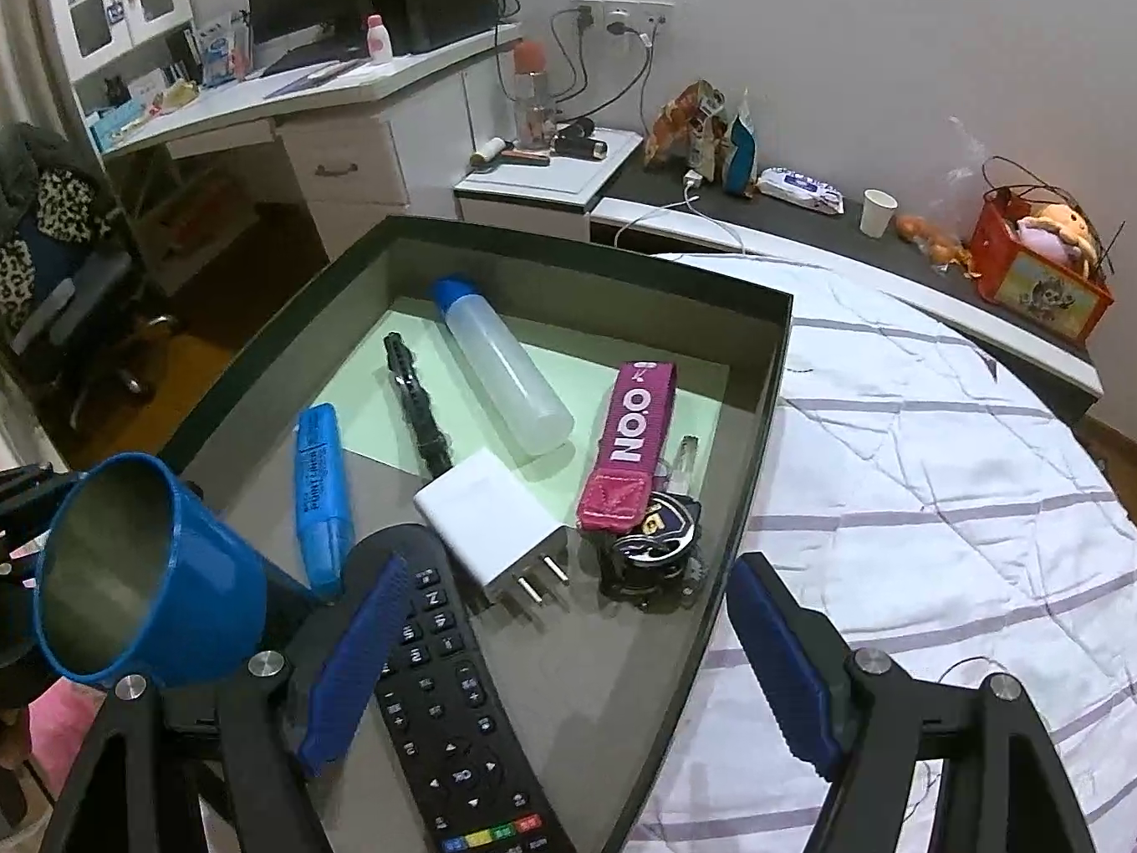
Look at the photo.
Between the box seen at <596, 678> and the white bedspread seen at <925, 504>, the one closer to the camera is the box.
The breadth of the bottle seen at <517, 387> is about 2.7 centimetres.
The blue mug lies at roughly 11.6 centimetres from the camera.
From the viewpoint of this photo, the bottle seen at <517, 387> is 23.5 centimetres away.
